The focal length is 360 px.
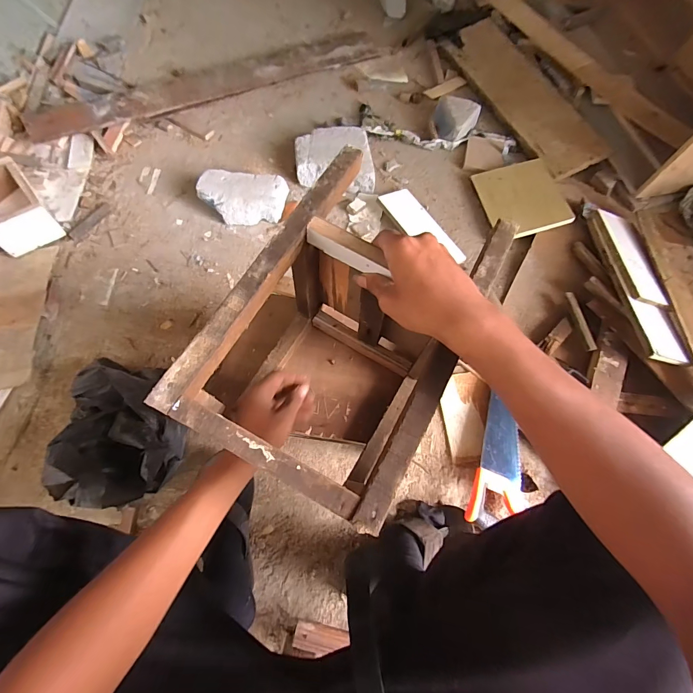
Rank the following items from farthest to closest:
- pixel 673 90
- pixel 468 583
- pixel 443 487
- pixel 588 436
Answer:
pixel 673 90 → pixel 443 487 → pixel 468 583 → pixel 588 436

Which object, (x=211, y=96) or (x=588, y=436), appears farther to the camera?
(x=211, y=96)

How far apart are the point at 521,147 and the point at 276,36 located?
90.6 cm

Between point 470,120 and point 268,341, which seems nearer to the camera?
point 268,341

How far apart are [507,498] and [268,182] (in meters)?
0.899

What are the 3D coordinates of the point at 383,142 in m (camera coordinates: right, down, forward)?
(0.107, -0.597, 1.056)

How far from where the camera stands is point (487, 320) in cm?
28.3

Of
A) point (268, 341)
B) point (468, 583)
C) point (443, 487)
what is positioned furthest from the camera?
point (443, 487)

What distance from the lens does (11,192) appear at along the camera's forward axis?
2.692ft

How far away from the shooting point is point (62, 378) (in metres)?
0.760

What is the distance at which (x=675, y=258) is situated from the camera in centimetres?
88.1

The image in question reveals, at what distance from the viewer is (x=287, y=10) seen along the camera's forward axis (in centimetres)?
127.7

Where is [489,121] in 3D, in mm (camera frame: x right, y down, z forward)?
(435, -686, 1102)

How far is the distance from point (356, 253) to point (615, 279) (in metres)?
0.781

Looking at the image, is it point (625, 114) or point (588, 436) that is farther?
point (625, 114)

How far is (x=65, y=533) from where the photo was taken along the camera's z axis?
0.372 m

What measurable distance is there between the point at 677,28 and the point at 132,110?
158.9 centimetres

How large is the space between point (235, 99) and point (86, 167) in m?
0.455

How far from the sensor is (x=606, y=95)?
1073 millimetres

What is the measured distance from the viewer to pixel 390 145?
105.7 cm

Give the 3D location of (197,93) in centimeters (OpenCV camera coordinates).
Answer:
(-43.5, -73.7, 105.2)

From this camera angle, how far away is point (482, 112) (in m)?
1.116

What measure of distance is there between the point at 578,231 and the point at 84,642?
114.8cm
